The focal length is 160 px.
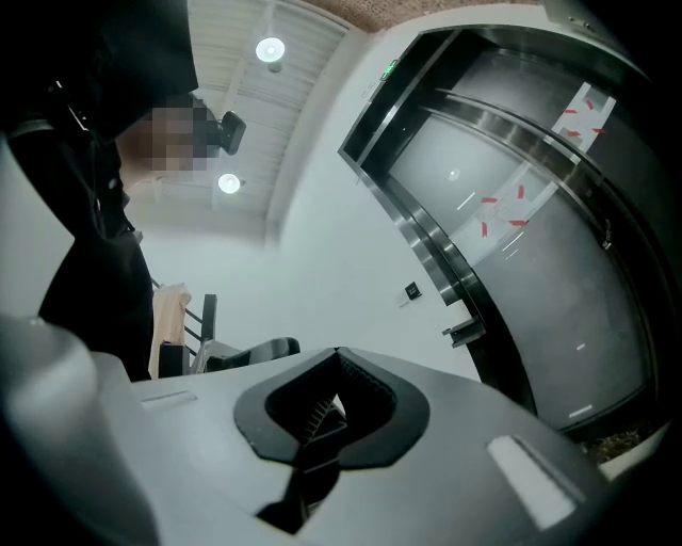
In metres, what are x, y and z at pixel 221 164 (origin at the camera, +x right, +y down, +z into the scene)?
(-3.340, -2.950, 3.387)

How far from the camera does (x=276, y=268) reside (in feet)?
13.648

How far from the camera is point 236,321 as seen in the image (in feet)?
9.955

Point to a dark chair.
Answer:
(252, 351)

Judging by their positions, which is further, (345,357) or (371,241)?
(371,241)

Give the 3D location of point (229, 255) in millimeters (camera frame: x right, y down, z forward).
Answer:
(-2991, -405, 3817)

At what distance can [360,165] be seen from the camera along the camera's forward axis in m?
1.458

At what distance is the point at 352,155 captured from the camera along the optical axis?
175.9 cm

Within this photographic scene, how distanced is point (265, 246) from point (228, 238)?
1.138 metres

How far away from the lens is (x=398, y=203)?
1194 mm

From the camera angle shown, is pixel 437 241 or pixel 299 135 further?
pixel 299 135

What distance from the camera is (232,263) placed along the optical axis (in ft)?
12.262

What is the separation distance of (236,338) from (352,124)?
14.210ft

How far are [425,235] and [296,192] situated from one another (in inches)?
133.93

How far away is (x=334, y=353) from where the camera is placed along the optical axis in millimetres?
98

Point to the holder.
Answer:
(463, 334)

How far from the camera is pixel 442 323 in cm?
77.1

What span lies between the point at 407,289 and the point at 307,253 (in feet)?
6.080

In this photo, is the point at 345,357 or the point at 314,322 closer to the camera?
the point at 345,357
